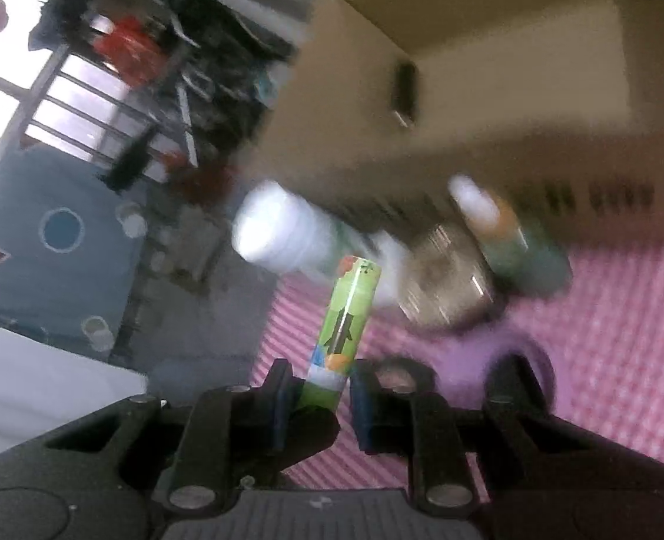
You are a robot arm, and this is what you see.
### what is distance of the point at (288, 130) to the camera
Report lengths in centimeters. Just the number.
34

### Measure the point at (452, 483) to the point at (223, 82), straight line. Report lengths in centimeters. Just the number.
173

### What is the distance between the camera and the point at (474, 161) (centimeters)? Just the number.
19

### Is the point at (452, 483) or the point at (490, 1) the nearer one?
point at (452, 483)

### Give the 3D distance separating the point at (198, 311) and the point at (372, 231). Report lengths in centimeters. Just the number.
147

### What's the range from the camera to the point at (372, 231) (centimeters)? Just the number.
33

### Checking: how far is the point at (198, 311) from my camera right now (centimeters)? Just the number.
167

